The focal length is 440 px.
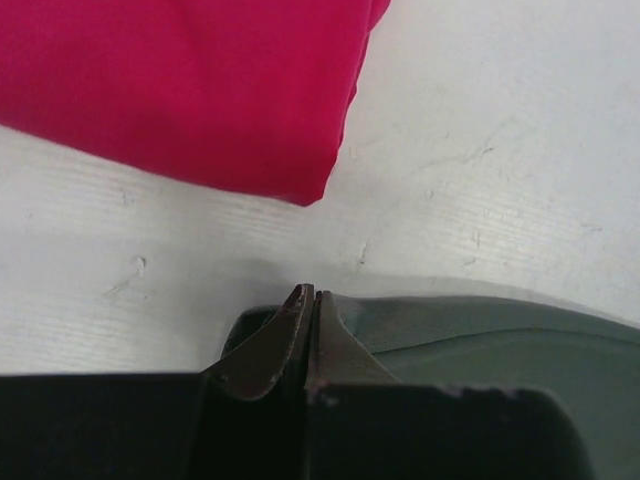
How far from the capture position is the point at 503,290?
0.760ft

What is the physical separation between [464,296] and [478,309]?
0.011 metres

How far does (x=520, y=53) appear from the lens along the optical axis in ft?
0.715

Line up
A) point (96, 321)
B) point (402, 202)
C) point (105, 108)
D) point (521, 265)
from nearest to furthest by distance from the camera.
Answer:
point (105, 108), point (96, 321), point (402, 202), point (521, 265)

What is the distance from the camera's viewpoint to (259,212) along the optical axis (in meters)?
0.191

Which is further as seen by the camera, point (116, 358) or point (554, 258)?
point (554, 258)

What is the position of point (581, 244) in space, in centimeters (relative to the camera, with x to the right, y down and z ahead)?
(14.9, 0.3, 24.3)

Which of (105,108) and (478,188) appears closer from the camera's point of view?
(105,108)

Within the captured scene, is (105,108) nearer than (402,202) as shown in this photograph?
Yes

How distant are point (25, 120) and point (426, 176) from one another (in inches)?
6.44

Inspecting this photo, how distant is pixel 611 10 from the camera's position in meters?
0.231

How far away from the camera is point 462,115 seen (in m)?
0.213

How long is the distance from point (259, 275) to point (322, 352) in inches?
4.30

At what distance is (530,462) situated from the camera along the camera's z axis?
0.029 metres

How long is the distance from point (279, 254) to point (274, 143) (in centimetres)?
5.7

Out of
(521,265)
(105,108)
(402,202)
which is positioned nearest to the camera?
(105,108)

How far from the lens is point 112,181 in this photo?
0.174 m

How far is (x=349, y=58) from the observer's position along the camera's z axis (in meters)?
0.159

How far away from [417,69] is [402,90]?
12 millimetres

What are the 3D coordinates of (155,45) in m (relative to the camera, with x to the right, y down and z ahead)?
(-0.055, -0.065, 0.147)

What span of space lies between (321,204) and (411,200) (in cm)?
4.6

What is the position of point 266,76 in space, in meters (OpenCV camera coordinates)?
(-0.019, -0.058, 0.156)

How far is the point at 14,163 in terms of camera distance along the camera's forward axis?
0.538 feet
